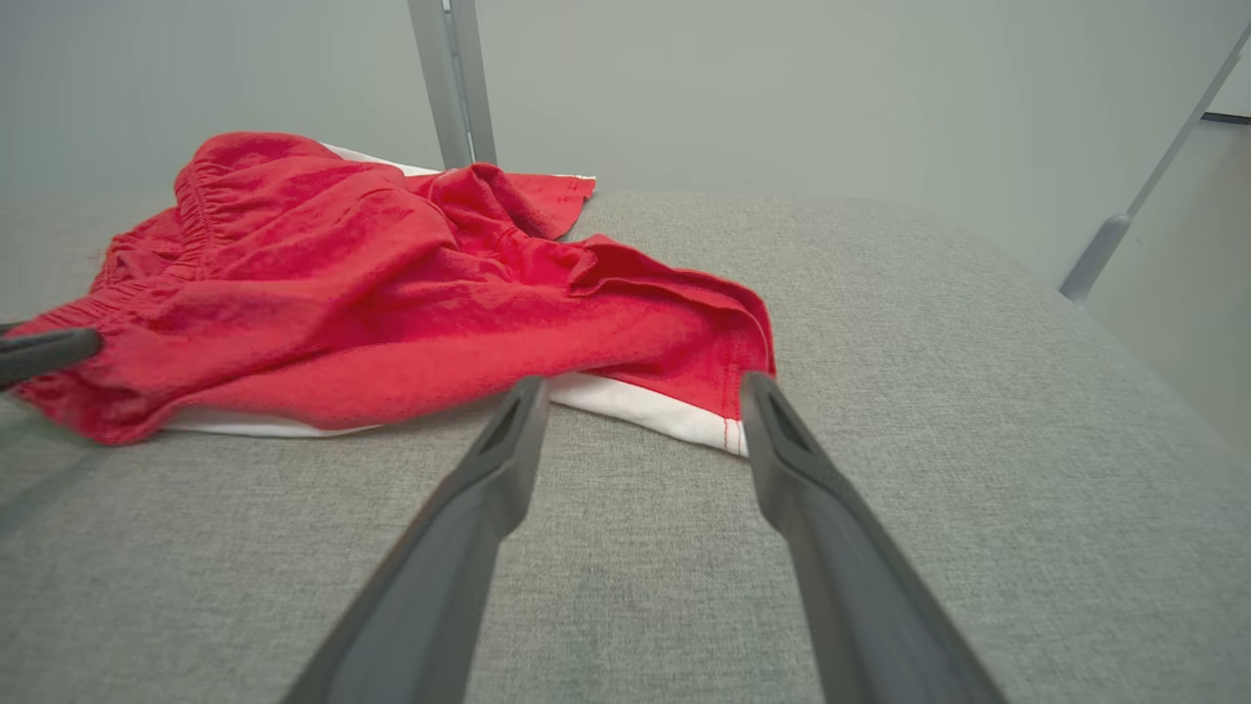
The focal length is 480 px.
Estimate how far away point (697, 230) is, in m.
0.328
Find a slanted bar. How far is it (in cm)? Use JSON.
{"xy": [1097, 257], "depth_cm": 73.3}
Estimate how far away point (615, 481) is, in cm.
17.4
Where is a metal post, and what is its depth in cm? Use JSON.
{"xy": [452, 77], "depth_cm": 60.0}
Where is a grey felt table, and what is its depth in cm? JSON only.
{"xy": [928, 391], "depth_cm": 21.9}
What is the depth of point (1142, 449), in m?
0.202
